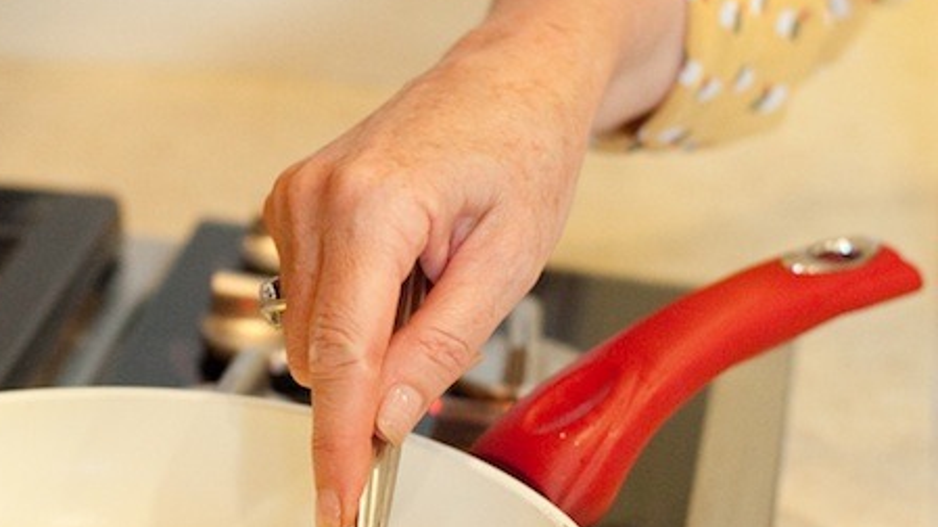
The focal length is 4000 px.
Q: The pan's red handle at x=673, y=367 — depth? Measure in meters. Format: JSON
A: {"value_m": 1.009}
